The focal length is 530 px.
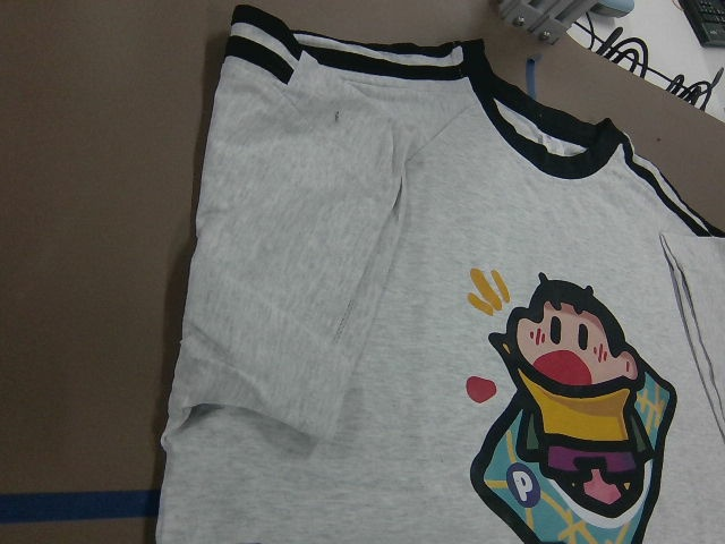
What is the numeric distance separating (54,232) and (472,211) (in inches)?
9.90

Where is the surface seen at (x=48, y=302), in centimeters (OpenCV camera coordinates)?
(-13.2, 1.1, 22.1)

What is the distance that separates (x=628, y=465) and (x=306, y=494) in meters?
0.240

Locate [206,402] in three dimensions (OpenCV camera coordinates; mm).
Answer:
(-69, 57, 234)

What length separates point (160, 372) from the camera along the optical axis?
0.768 ft

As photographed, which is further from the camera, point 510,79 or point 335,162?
point 510,79

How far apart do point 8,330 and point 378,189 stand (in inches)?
8.10

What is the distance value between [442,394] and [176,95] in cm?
22.1

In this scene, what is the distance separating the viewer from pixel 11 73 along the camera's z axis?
0.243 meters

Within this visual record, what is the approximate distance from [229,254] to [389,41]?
0.707ft

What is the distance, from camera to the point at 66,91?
0.830 ft

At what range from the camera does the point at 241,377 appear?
0.241m

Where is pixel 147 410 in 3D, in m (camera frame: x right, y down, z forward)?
(-0.093, 0.058, 0.227)

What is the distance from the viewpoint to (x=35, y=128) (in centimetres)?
24.1

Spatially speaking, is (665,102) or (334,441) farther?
(665,102)

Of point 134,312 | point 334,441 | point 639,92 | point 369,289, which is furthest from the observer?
point 639,92

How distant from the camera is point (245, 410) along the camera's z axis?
0.245 m

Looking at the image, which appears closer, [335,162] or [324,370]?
[324,370]

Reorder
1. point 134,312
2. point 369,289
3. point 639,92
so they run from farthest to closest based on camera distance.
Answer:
point 639,92
point 369,289
point 134,312

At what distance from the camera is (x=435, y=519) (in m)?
0.275

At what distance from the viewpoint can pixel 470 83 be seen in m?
0.403

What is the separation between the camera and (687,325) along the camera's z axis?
1.490 feet

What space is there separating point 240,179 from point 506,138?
8.77 inches
